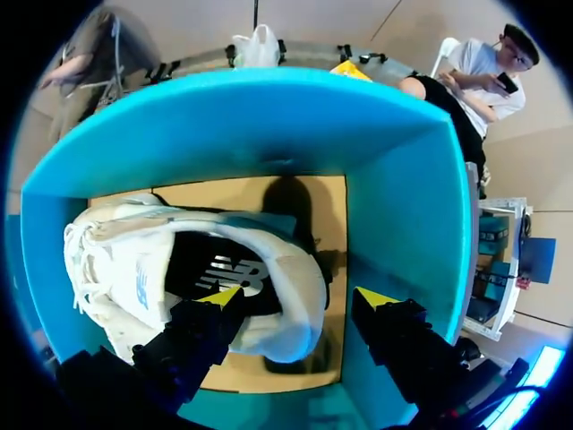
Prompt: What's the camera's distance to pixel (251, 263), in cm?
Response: 13.5cm

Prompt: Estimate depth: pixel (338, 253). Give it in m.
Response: 0.192m

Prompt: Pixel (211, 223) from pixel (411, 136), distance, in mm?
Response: 117mm

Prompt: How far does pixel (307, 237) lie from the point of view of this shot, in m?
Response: 0.186m

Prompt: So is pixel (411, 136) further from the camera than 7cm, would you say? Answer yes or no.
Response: yes

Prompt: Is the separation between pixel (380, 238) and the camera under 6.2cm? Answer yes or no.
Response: no

